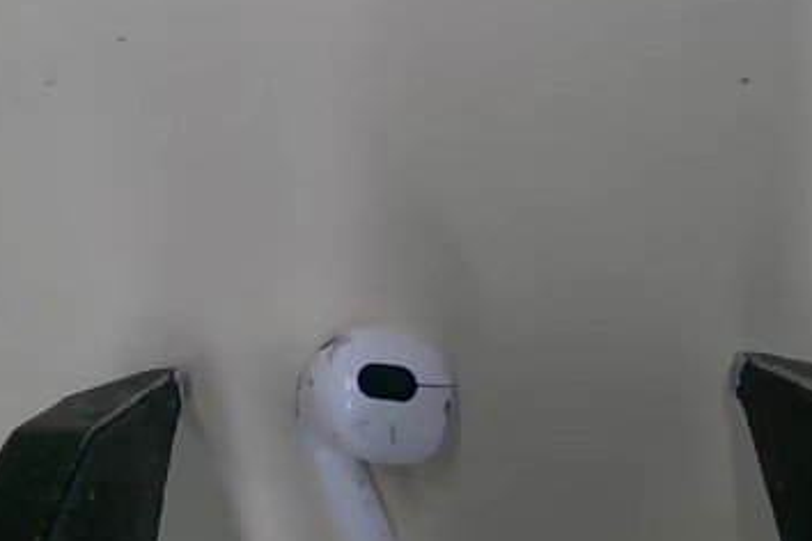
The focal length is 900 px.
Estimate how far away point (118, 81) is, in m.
0.100
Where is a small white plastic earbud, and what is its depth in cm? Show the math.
Location: (375, 390)
Edge pixels: (339, 536), (391, 332)
Apparent size = √((391 − 339)² + (536 − 332)²) = 211 px
Physical size ≈ 2.5 cm
Distance = focal length × physical size ÷ apparent size = 900 × 2.5 ÷ 211 = 10.7 cm
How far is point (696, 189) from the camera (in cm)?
10.3
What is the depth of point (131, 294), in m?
0.104
